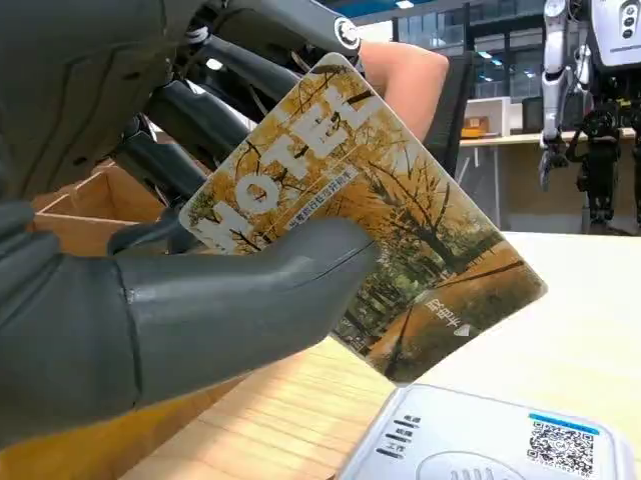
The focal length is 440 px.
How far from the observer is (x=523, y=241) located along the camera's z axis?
19.85 inches

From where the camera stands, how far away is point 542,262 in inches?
16.86

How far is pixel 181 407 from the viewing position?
0.747ft

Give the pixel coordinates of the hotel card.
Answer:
(364, 215)

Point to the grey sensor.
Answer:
(500, 444)

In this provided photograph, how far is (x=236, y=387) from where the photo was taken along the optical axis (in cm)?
26.0
